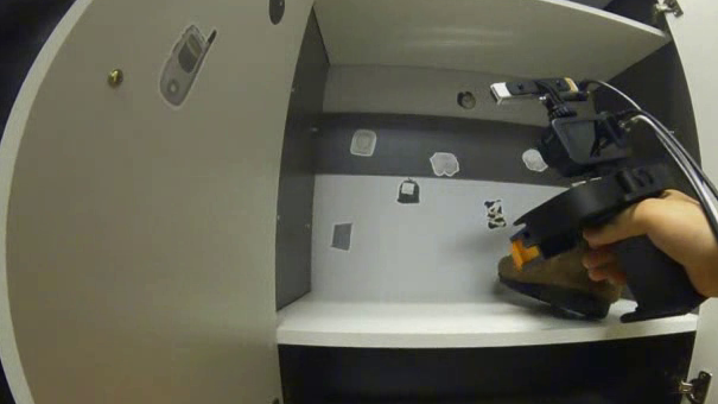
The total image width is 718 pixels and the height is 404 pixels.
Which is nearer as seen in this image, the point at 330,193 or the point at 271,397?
the point at 271,397

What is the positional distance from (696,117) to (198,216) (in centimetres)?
51.5

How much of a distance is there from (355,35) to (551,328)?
1.698 ft

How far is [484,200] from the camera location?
569 mm

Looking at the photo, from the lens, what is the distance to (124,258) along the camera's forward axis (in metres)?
0.126

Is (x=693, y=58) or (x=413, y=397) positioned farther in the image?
(x=413, y=397)

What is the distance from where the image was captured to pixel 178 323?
163mm

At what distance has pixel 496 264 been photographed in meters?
0.556

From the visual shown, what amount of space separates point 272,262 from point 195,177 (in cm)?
14.6

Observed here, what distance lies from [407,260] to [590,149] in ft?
1.142

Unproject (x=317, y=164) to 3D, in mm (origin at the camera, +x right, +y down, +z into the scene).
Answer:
(-66, -67, 591)

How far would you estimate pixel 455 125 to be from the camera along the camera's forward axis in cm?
58.6

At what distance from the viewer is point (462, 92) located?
1.945ft

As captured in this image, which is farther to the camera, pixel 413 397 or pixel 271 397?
pixel 413 397

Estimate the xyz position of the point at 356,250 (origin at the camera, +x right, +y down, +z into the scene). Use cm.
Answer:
(-0.4, 8.2, 57.4)

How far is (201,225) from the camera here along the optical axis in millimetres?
194

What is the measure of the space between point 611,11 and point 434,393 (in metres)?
0.830

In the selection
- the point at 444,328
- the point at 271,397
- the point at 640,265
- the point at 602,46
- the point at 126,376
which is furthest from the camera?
the point at 602,46

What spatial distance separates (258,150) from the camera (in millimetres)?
278

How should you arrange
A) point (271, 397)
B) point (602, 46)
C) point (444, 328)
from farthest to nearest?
point (602, 46) → point (444, 328) → point (271, 397)

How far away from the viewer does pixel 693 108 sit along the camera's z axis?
0.319 meters

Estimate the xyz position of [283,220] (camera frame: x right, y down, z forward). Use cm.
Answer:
(-8.3, 2.1, 41.0)

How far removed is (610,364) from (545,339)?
30.2 centimetres
